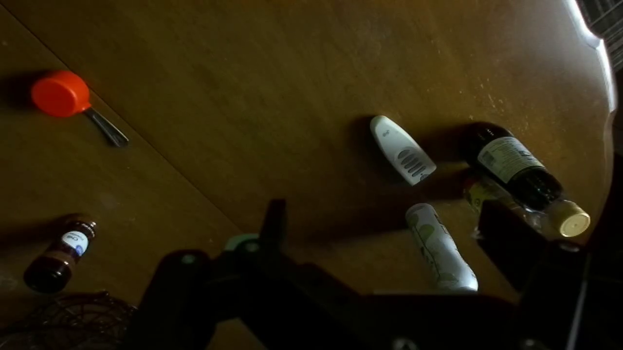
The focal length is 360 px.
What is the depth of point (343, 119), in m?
0.522
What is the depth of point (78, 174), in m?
0.524
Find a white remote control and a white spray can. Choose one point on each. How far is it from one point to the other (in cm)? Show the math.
White remote control: at (403, 149), depth ~ 53.5 cm
White spray can: at (440, 248), depth ~ 52.5 cm
Gap in the image plane ~ 15.5 cm
Depth gap = 53.5 - 52.5 = 1.0 cm
Distance = sqrt(gap in the image plane**2 + depth gap**2) = sqrt(15.5**2 + 1.0**2) = 15.5 cm
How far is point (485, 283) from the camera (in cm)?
73.9
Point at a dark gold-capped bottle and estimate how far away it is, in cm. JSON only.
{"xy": [511, 160], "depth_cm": 45.5}
